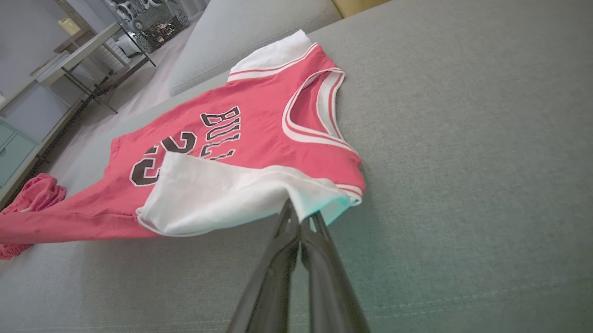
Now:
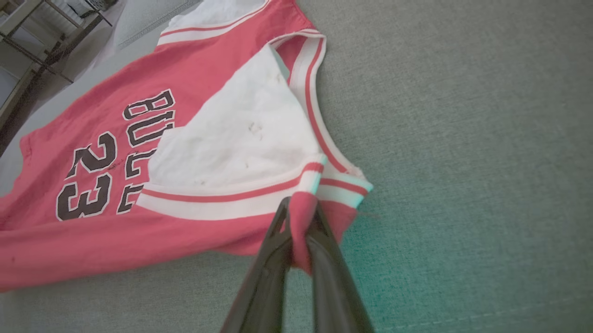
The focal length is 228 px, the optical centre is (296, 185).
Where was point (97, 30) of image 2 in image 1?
[143, 69]
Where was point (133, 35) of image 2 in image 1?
[188, 73]
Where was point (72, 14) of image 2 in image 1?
[122, 54]
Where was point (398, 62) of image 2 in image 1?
[394, 88]
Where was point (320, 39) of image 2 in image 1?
[340, 73]
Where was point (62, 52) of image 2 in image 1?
[111, 86]
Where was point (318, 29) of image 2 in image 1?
[340, 67]
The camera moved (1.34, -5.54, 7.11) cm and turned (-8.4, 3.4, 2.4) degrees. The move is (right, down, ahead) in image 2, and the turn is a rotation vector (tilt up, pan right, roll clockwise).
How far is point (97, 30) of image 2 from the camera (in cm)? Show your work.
Match in image 1: (143, 69)
Lens distortion: too large to triangulate
Depth ≈ 199.1 cm
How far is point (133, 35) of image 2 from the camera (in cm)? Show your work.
Match in image 1: (188, 73)
Lens distortion: too large to triangulate
Depth ≈ 51.1 cm
